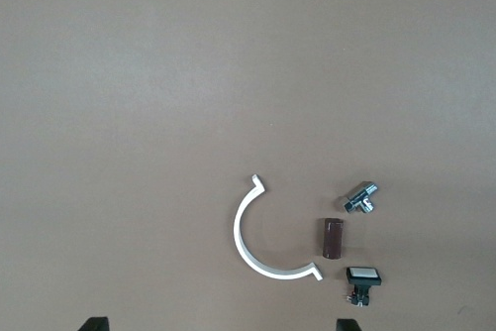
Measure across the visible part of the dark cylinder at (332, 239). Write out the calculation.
Physical span ≈ 6.5 cm
Edge pixels: (331, 259), (334, 218)
Span in the image = sqrt((334 - 331)^2 + (259 - 218)^2) = 41 px
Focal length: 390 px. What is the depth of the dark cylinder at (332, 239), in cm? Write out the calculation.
Distance from the camera = focal length * physical span / span in the image = 390 * 6.5 / 41 = 61.8 cm
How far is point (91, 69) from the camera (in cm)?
60.8
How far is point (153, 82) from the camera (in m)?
0.605
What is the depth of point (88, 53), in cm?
60.3
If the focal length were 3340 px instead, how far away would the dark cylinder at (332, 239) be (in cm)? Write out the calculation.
Distance from the camera = focal length * physical span / span in the image = 3340 * 6.5 / 41 = 529.5 cm
